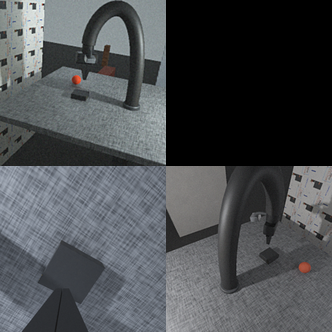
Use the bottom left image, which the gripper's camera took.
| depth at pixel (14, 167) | 0.20 metres |
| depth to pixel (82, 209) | 0.22 metres |
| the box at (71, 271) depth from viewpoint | 0.22 metres |
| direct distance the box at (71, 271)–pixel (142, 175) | 0.19 metres |
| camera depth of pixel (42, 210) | 0.22 metres |
